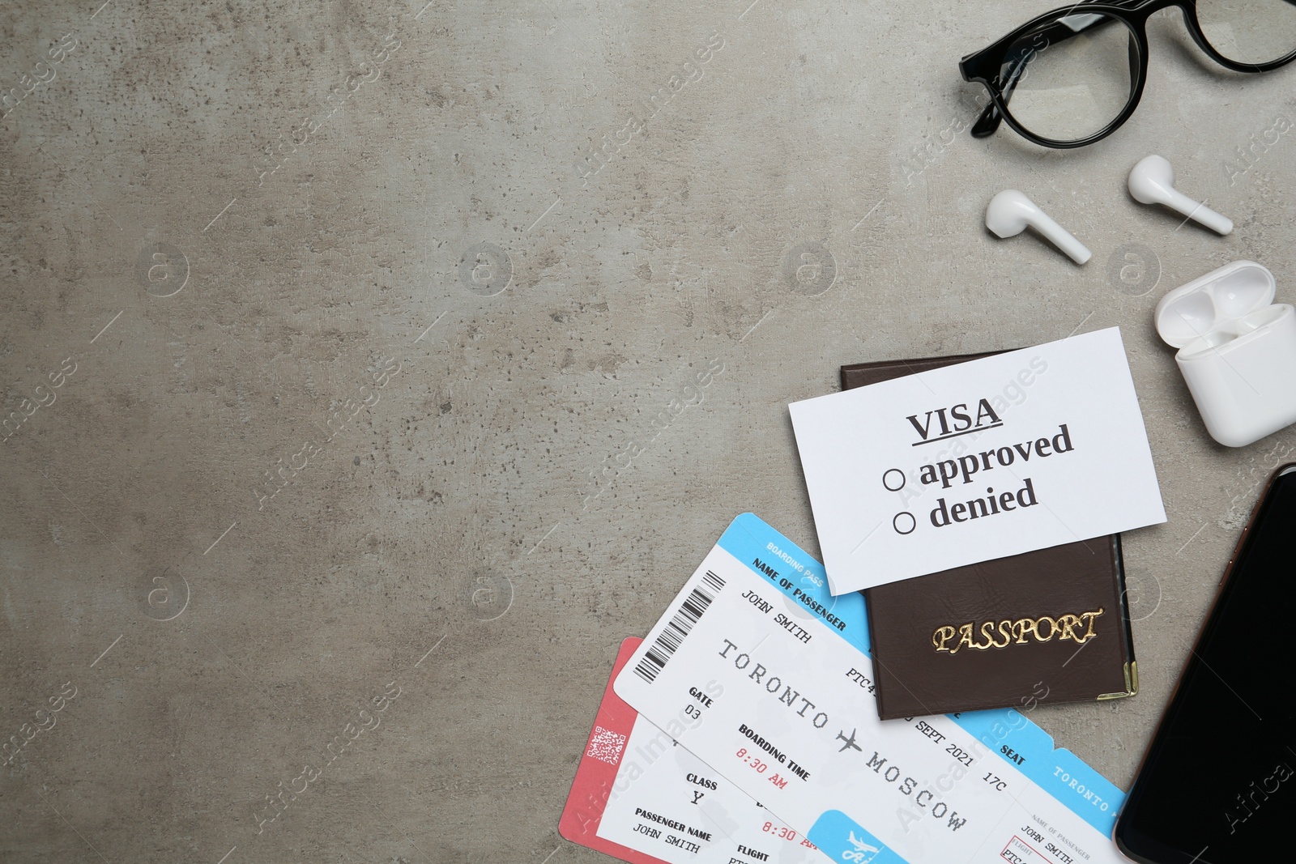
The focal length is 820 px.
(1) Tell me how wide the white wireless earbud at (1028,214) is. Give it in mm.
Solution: 14 millimetres
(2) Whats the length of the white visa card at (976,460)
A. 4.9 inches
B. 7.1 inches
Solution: A
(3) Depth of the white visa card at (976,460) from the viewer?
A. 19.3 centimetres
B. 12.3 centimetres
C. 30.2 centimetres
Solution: C
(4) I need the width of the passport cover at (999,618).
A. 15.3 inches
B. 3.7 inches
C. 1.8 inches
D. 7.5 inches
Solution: B
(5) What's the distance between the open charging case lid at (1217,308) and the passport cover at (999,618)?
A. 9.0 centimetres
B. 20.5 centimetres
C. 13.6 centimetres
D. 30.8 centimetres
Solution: C
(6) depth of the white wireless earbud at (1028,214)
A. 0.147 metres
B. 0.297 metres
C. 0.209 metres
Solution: B
